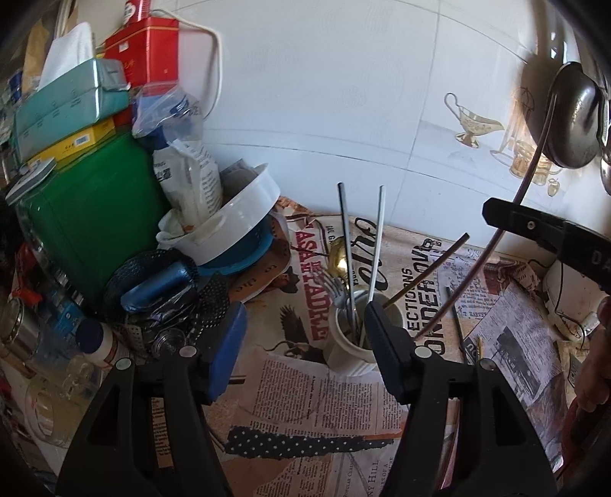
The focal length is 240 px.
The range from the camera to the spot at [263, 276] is 0.357 m.
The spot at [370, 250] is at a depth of 0.456 m.
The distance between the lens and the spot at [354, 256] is 0.441 m.
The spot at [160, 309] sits 0.250 m from the camera.
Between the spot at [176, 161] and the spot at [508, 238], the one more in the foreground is the spot at [176, 161].
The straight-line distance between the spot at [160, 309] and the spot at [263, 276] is 0.165 m.
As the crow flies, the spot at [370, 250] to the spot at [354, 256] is 0.041 m.
